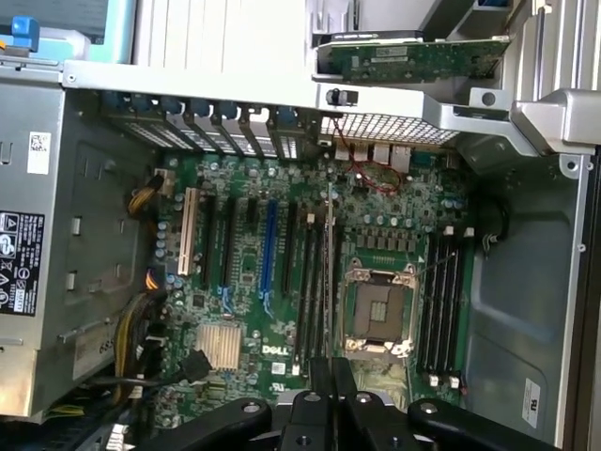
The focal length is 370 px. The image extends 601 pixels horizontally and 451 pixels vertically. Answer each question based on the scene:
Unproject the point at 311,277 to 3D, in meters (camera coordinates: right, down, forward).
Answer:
(0.012, 0.048, 0.374)

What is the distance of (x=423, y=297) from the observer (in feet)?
1.227

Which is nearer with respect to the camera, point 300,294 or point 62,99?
point 62,99

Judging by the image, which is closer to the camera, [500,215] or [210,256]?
[500,215]

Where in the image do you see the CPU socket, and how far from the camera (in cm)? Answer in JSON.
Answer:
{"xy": [381, 310], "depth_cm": 37.3}

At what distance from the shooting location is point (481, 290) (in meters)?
0.362

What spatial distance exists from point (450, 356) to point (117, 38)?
45.8 centimetres

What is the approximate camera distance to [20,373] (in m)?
0.230

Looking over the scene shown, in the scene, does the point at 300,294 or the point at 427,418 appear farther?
the point at 300,294

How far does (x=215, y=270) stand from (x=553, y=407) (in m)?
0.295

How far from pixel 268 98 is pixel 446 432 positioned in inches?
7.70

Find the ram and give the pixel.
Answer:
[330, 282]

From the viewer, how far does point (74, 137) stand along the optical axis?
9.51 inches

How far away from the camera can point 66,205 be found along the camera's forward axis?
0.792 ft

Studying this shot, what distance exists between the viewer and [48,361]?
241mm

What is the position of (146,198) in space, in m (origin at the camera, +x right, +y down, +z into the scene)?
(-0.129, -0.026, 0.310)

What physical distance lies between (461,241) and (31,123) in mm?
368

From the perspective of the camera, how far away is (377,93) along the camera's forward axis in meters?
0.224

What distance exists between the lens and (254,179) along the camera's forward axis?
0.377m
